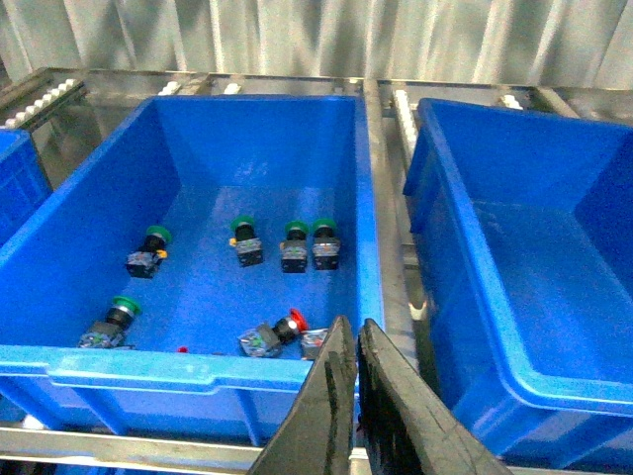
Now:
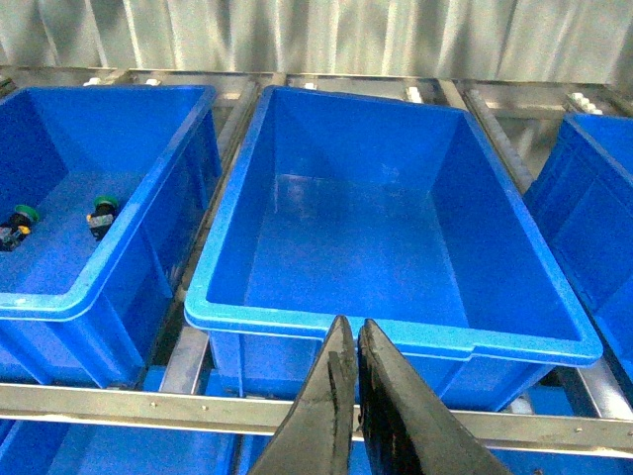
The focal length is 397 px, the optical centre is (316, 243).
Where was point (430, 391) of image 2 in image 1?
on the gripper
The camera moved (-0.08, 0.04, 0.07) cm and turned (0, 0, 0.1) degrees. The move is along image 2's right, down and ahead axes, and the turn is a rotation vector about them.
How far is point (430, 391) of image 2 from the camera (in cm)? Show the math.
In image 1: it moves with the camera, so can't triangulate
Depth by eye ≈ 7.3 cm
